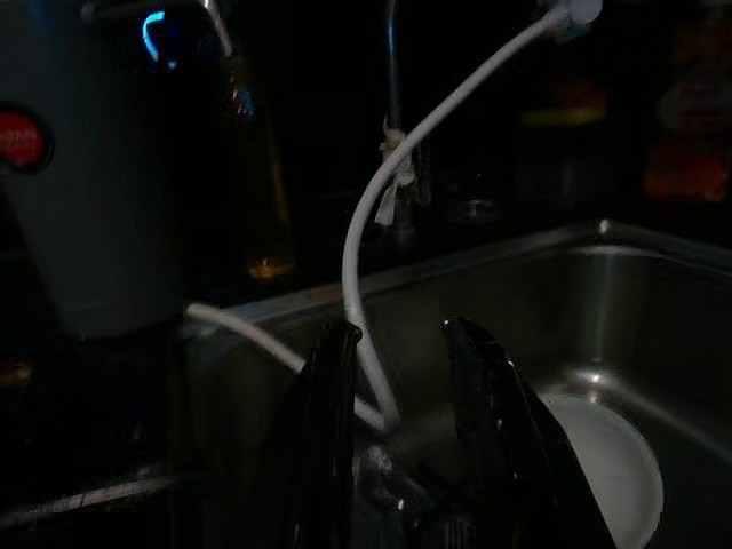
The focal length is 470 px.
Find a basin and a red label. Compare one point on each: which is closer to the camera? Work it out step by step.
Basin: at (609, 311), depth ≈ 54.4 cm
Red label: at (21, 136), depth ≈ 30.6 cm
Compare the depths: 30.6 < 54.4
Answer: red label
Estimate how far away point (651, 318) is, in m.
0.520
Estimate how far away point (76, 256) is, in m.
0.344
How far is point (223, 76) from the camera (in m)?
0.395
